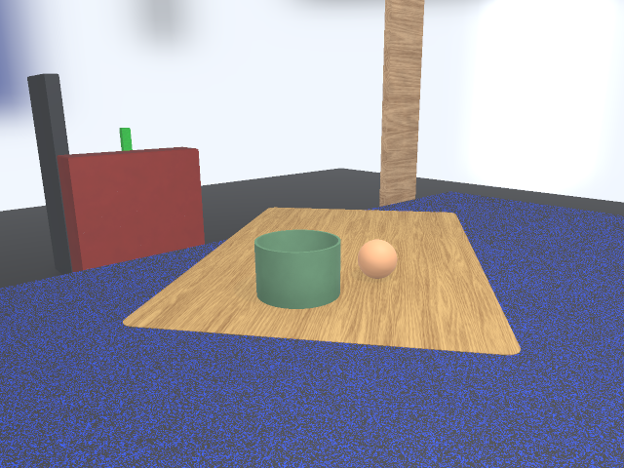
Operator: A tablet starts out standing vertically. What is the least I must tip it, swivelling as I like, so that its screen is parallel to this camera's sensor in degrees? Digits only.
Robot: 15
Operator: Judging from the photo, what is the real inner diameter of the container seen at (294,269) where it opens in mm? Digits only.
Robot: 107
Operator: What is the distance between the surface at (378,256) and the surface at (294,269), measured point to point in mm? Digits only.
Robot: 144
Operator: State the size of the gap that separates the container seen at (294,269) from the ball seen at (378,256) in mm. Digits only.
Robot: 42
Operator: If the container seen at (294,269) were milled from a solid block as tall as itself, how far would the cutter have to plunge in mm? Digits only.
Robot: 67
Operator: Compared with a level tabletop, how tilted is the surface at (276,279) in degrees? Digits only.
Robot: 89
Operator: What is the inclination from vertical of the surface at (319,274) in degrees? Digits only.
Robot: 1
